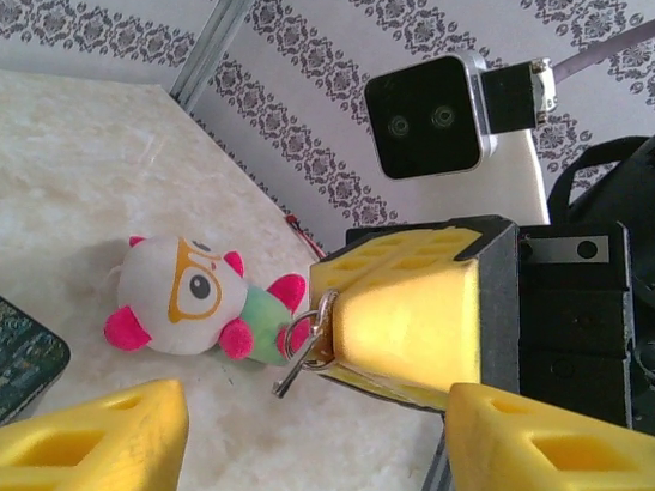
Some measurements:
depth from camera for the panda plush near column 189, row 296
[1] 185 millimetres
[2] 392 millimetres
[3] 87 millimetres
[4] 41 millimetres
2
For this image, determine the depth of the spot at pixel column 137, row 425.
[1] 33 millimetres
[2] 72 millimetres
2
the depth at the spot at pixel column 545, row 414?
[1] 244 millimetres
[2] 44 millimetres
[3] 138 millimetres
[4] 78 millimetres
4
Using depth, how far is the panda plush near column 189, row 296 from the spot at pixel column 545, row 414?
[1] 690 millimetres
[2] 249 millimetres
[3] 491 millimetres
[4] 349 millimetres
4
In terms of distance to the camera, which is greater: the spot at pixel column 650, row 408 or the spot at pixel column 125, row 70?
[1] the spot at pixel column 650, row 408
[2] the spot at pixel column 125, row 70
2
